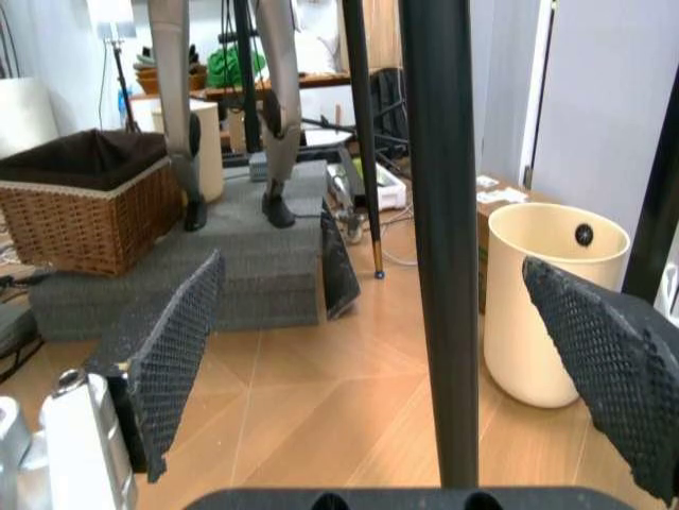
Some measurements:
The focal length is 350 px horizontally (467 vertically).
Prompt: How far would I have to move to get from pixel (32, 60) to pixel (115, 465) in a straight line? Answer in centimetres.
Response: 309.2 centimetres

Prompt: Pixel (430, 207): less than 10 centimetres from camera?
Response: no

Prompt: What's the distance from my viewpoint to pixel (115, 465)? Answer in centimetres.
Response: 6.5 centimetres

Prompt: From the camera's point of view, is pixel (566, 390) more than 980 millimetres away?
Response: no

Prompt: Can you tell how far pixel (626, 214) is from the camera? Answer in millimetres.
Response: 690 millimetres

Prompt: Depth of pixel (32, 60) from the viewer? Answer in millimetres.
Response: 2234 millimetres

